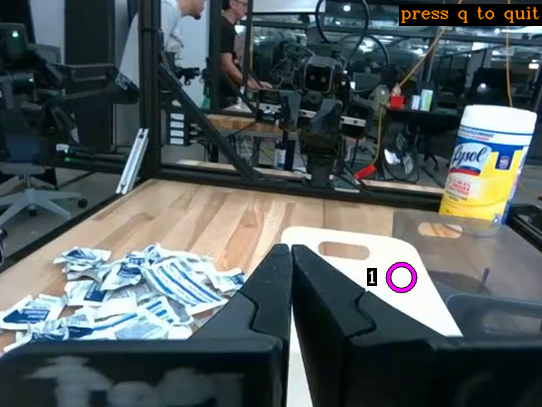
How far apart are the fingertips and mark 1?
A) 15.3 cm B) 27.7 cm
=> B
